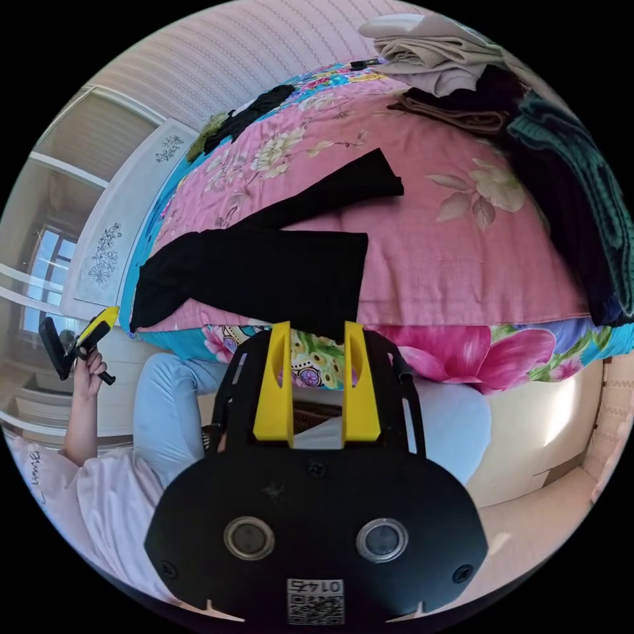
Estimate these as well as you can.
- Depth to the spot at pixel (191, 395), please.
(1) 833 millimetres (2) 417 millimetres
- 2
- Depth to the spot at pixel (251, 279), please.
(1) 573 millimetres (2) 246 millimetres (3) 375 millimetres
- 2
- Depth to the spot at pixel (263, 324), please.
(1) 247 millimetres (2) 159 millimetres (3) 383 millimetres (4) 102 millimetres
- 1
